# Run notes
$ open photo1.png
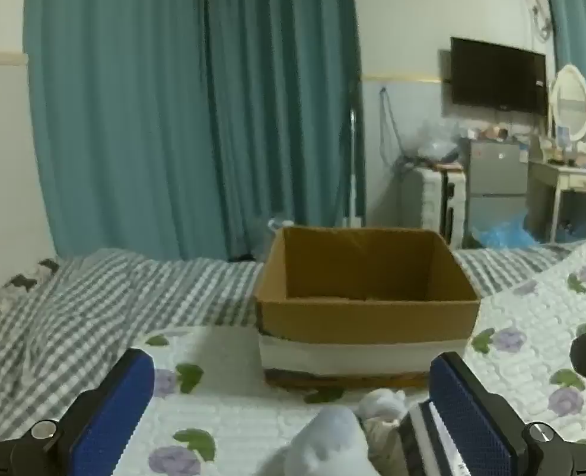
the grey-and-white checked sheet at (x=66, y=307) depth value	45 centimeters
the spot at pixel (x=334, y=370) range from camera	35 centimeters
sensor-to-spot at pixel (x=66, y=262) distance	70 centimeters
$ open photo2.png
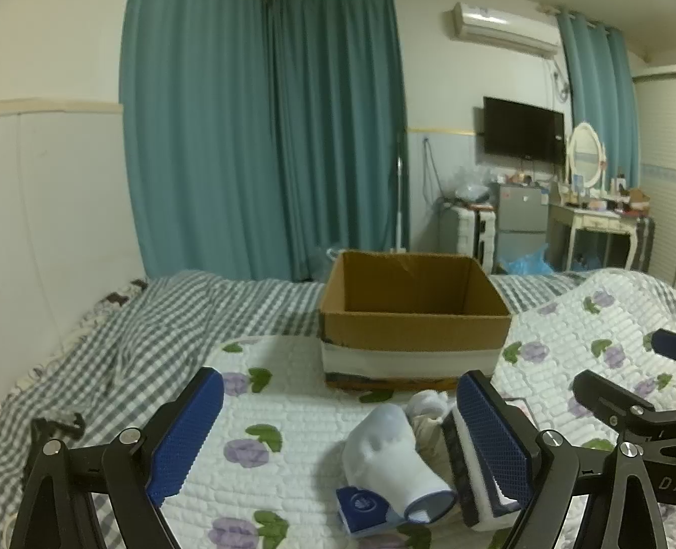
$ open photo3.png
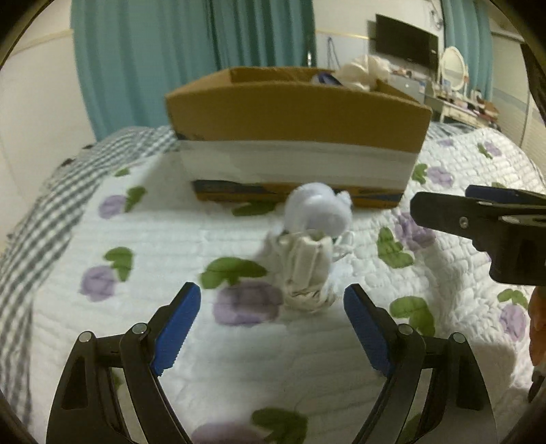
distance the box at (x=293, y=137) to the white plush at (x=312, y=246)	9 centimeters
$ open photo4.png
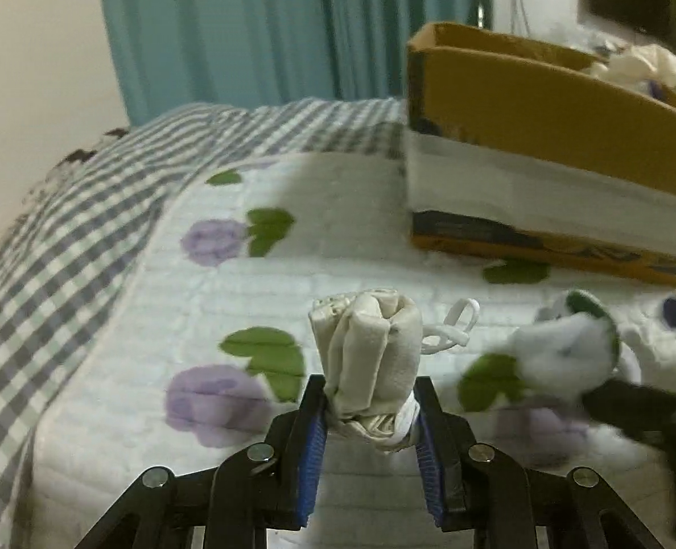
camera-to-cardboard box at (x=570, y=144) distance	12 centimeters
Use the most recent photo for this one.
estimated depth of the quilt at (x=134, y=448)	12 centimeters
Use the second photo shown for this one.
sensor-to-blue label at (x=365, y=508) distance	21 centimeters
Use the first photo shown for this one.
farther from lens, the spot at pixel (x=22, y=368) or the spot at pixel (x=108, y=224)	the spot at pixel (x=108, y=224)
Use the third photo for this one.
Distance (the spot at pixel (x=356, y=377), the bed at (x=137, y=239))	22 centimeters
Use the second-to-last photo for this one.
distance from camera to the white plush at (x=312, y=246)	11 centimeters
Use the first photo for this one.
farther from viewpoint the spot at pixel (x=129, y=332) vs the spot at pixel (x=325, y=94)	the spot at pixel (x=325, y=94)
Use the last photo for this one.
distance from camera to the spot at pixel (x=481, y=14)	146 centimeters
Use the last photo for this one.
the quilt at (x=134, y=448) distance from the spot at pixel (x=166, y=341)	6 centimeters
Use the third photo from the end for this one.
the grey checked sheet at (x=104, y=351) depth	43 centimeters
